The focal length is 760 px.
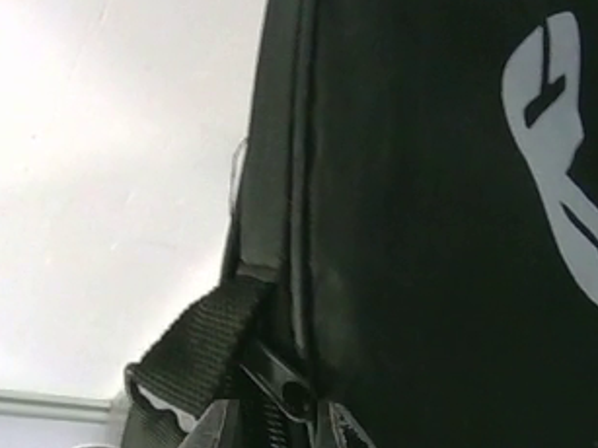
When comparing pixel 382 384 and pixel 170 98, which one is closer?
pixel 382 384

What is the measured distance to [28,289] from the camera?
2.574 ft

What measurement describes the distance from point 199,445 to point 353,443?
0.078 ft

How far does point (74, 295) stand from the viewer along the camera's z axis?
795 mm

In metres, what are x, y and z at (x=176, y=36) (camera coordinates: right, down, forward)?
(-0.078, -0.118, 0.498)

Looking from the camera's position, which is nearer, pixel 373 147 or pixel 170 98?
pixel 373 147

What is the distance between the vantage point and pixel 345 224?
0.163 metres

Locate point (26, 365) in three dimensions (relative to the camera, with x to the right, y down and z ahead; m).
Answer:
(-0.349, 0.180, 0.955)

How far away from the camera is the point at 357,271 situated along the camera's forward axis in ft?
0.530

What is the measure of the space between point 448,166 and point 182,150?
436mm

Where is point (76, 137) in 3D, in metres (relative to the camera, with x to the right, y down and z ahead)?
(-0.166, -0.064, 0.579)

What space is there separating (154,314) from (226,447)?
74.3 centimetres

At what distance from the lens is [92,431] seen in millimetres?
1100

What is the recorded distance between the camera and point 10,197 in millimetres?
643

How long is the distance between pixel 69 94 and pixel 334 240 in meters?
0.424

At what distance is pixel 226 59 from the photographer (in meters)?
0.518

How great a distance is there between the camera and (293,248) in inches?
6.21

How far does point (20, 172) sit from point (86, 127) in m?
0.085

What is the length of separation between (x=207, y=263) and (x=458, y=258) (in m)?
0.585

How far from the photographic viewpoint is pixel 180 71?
525 mm
